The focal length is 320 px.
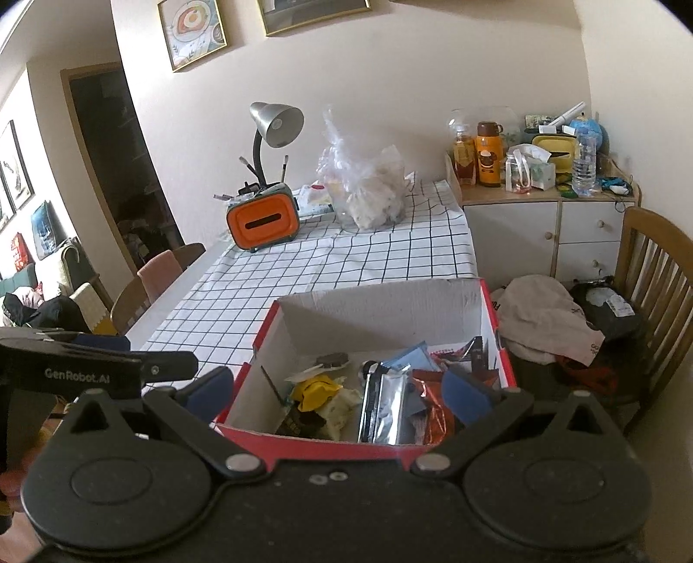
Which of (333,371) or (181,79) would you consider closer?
(333,371)

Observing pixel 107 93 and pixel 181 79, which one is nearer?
pixel 181 79

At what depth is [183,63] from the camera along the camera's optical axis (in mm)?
946

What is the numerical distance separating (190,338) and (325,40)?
104.3cm

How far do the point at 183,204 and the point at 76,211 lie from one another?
3.772 feet

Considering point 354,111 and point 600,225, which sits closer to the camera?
point 600,225

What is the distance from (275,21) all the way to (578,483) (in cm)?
129.7

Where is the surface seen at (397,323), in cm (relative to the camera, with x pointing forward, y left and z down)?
(43.1, -7.8, 3.9)

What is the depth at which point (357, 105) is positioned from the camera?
3.256 ft

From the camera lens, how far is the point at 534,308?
0.760m

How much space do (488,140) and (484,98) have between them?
26.0 centimetres

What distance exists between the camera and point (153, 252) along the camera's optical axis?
11.011 feet

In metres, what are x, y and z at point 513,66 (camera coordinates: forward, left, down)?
(0.769, -0.591, -0.774)

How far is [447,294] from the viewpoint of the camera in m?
0.391

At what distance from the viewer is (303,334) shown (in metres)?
0.468

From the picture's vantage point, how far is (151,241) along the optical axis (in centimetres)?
333.6

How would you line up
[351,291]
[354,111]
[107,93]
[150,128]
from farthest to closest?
[107,93] > [150,128] > [354,111] > [351,291]

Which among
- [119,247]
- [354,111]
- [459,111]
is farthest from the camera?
[119,247]

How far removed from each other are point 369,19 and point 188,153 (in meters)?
0.928

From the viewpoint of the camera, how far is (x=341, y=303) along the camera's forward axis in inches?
16.95

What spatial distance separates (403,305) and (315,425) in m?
0.187

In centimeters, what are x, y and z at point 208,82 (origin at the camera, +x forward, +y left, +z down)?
(101.4, 52.9, -85.3)

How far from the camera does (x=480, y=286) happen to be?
373mm
